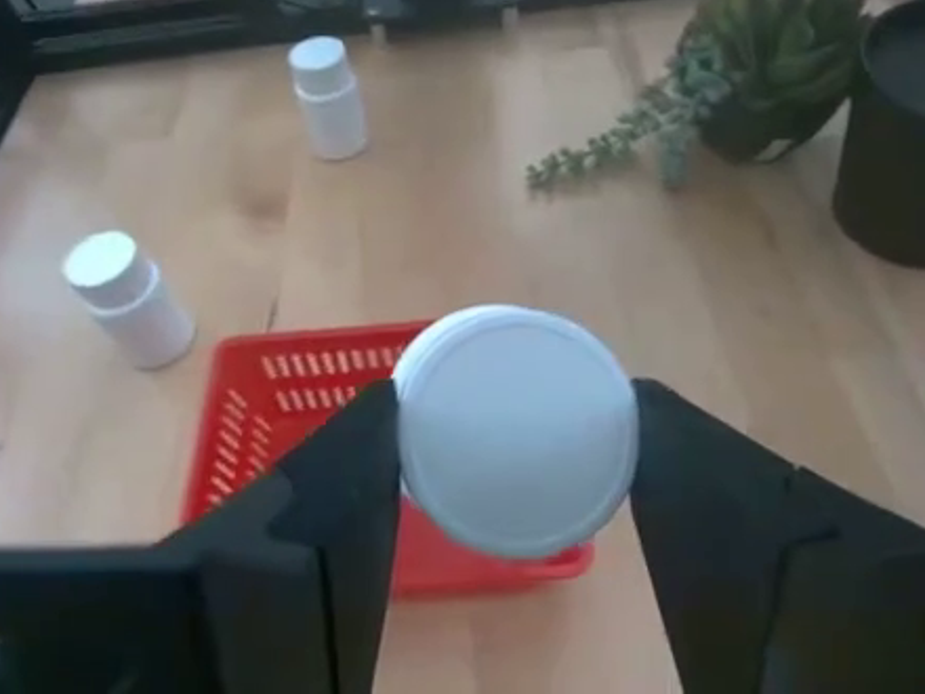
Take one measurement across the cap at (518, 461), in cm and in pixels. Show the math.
True size ≈ 3.6 cm
Opposite edges: (509, 306), (525, 556)
Apparent size = √((525 − 509)² + (556 − 306)²) = 251 px
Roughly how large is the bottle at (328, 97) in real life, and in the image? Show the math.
True size ≈ 7.7 cm
Opposite edges: (312, 38), (345, 157)
Apparent size = √((345 − 312)² + (157 − 38)²) = 123 px
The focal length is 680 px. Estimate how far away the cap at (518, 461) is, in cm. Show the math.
Depth = focal length × true size / apparent size = 680 × 3.6 / 251 = 9.8 cm
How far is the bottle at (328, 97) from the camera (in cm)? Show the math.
Depth = focal length × true size / apparent size = 680 × 7.7 / 123 = 42.6 cm
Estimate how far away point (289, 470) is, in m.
0.07
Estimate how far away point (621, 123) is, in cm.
43.3
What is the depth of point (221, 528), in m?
0.06
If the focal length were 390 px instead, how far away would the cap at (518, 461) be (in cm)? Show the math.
Depth = focal length × true size / apparent size = 390 × 3.6 / 251 = 5.6 cm
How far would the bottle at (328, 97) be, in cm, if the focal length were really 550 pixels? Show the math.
Depth = focal length × true size / apparent size = 550 × 7.7 / 123 = 34.4 cm
